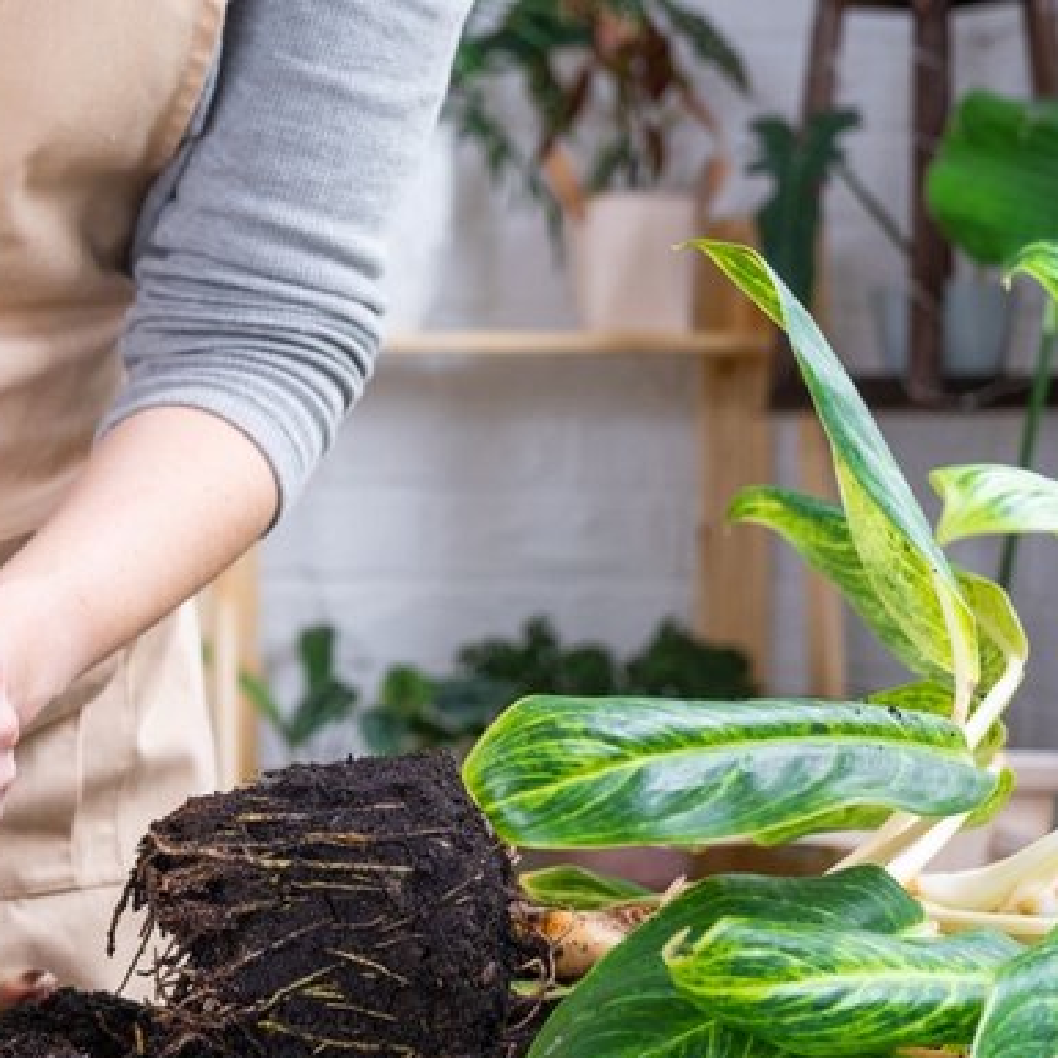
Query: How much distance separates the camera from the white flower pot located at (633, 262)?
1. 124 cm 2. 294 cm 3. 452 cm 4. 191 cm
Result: 2. 294 cm
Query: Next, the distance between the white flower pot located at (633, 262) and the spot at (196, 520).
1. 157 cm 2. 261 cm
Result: 1. 157 cm
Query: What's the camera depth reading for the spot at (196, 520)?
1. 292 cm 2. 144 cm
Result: 2. 144 cm
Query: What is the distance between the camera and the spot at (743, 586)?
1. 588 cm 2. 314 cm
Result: 2. 314 cm
